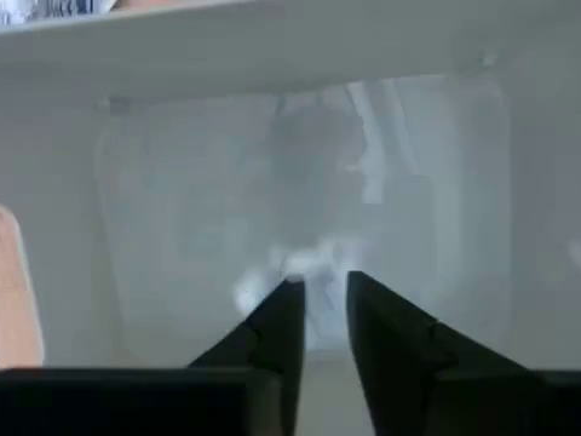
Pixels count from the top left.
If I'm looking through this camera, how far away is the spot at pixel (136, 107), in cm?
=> 16.6 centimeters
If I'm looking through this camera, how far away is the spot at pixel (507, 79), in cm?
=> 16.2 centimeters
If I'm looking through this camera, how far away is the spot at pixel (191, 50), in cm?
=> 10.8 centimeters
